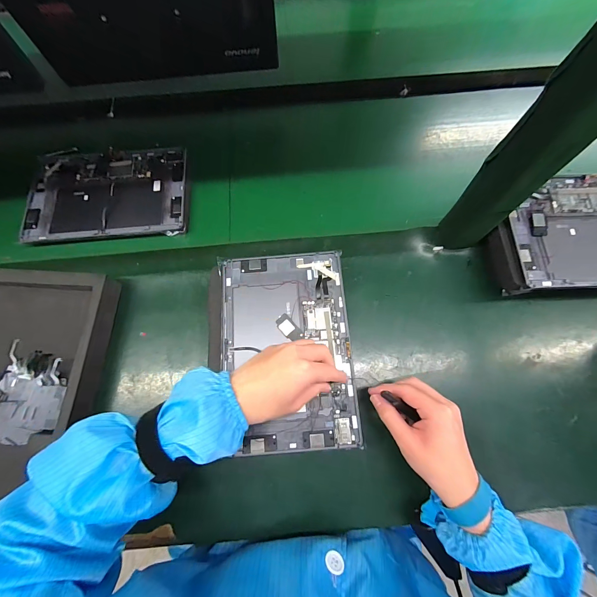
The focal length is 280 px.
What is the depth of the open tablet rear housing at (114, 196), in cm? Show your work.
Edges: (26, 201), (188, 196)
Physical size ~ 27.5 cm
Apparent size = sqrt((188 - 26)**2 + (201 - 196)**2) = 162 px
Distance from the camera = focal length * physical size / apparent size = 280 * 27.5 / 162 = 47.5 cm
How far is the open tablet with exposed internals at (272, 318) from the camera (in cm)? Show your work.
Edges: (273, 256), (298, 452)
Physical size ~ 26.2 cm
Apparent size = sqrt((298 - 273)**2 + (452 - 256)**2) = 198 px
Distance from the camera = focal length * physical size / apparent size = 280 * 26.2 / 198 = 37.1 cm
